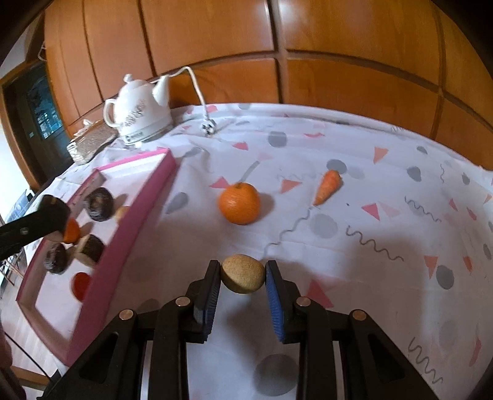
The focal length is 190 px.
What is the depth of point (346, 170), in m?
0.234
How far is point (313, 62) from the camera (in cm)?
28.4
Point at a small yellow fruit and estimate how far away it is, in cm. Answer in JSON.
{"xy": [242, 274], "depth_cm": 11.0}
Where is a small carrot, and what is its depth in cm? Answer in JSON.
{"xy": [331, 181], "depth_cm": 19.9}
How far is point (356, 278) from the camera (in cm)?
13.1
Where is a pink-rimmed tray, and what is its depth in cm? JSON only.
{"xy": [125, 175], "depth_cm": 29.2}
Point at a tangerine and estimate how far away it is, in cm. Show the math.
Location: (238, 203)
Edges: (218, 203), (260, 203)
Span in pixels = 260 − 218 = 42 px
Physical span ≈ 4.0 cm
Distance = focal length × physical span / span in pixels = 190 × 4.0 / 42 = 18.1 cm
